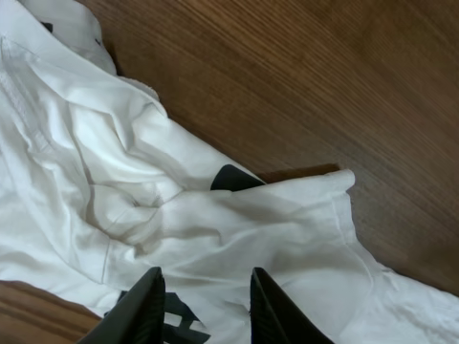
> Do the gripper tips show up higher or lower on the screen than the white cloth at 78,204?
lower
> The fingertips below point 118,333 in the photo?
no
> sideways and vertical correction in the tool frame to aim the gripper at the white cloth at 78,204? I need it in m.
left: 0.076; down: 0.024
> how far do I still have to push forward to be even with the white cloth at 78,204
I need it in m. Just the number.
0.083
